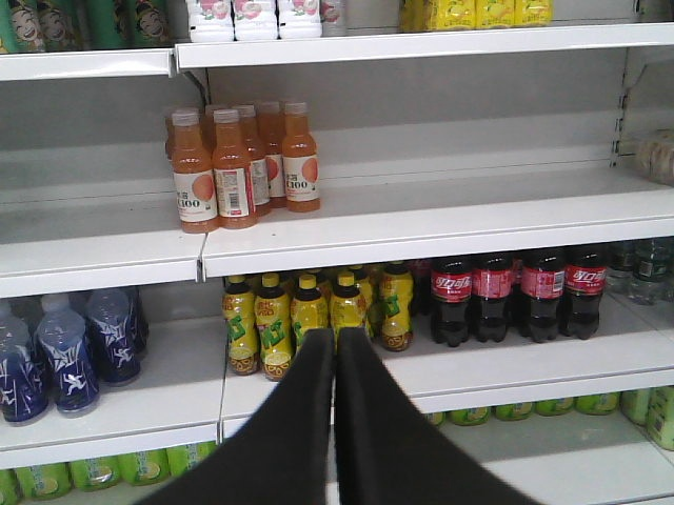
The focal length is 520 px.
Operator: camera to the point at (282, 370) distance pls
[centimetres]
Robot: Approximately 97.2 centimetres.
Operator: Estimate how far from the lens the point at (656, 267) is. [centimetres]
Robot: I'd estimate 117.4 centimetres.
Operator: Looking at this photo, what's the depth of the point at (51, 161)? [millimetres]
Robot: About 1041 millimetres.
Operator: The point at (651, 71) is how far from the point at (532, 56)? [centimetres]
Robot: Looks like 27.4 centimetres.
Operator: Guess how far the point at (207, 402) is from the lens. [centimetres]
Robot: I'd say 93.8 centimetres.
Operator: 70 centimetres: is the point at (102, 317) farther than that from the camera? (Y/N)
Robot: Y
